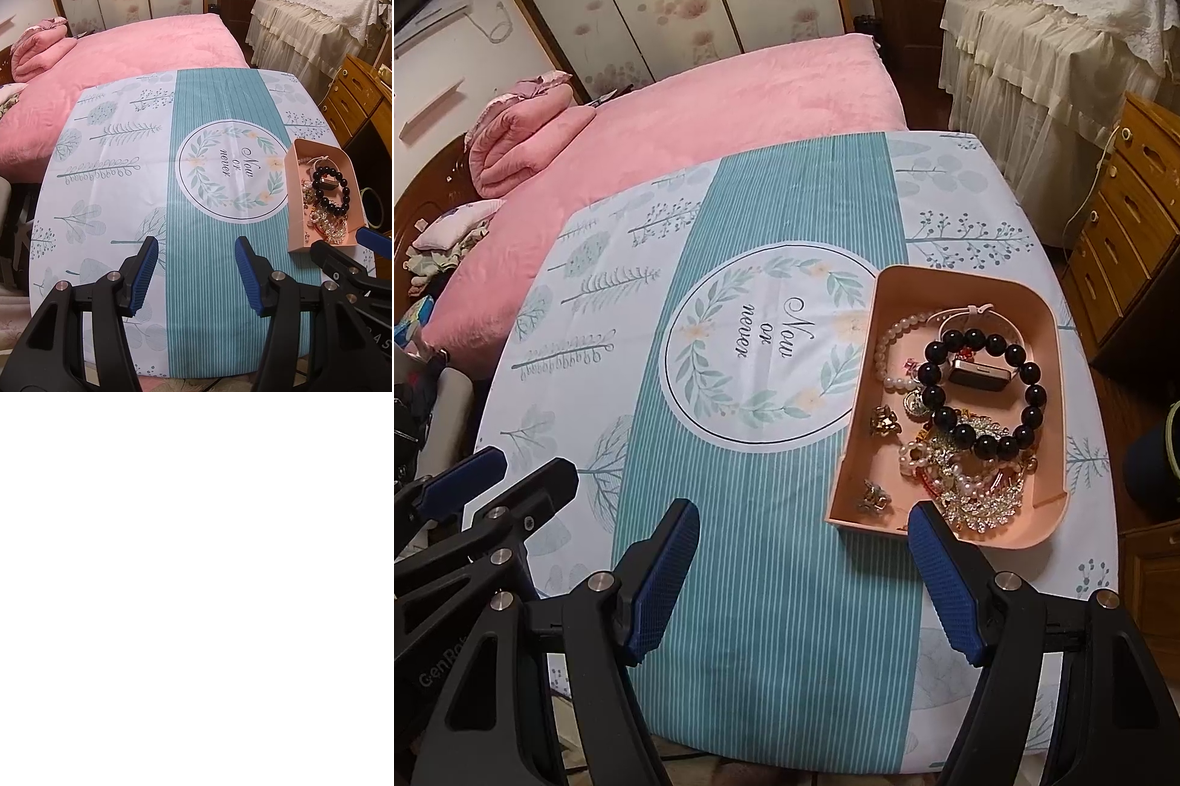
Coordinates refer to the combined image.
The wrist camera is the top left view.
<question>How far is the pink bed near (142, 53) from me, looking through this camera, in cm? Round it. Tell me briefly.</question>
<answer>Roughly 76cm from the viewpoint.</answer>
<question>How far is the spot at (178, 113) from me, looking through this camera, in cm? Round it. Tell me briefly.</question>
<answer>Roughly 36cm from the viewpoint.</answer>
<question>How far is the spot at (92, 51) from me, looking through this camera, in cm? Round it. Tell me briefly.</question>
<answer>Roughly 91cm from the viewpoint.</answer>
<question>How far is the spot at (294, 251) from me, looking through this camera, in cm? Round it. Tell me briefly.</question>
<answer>Roughly 23cm from the viewpoint.</answer>
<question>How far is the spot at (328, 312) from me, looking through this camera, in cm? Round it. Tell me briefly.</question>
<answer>Roughly 5cm from the viewpoint.</answer>
